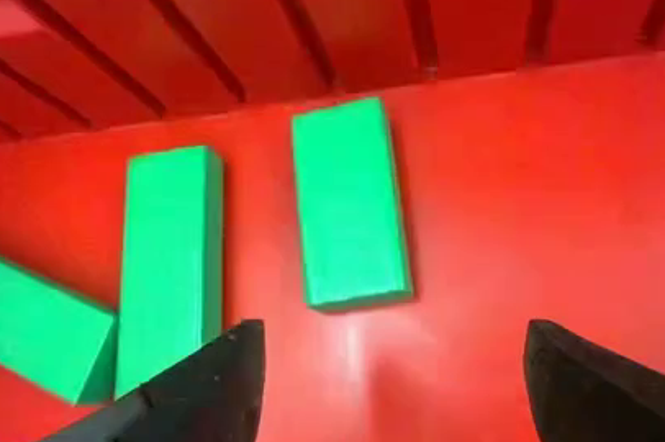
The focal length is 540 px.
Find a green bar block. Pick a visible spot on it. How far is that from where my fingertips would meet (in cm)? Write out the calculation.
Where the fingertips would meet: pixel (406, 349), depth ~ 10.9 cm
Green bar block: pixel (352, 238), depth ~ 15.3 cm
Ahead = object depth - fingertip depth = 15.3 - 10.9 = 4.4 cm
Right of the fingertips ~ -1.1 cm
Down from the fingertips ~ -2.4 cm
Distance = sqrt(ahead**2 + right**2 + down**2) = sqrt(4.4**2 + (-1.1)**2 + (-2.4)**2) = 5.1 cm
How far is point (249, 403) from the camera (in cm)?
9.3
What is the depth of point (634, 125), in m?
0.16
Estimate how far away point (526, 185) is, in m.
0.16
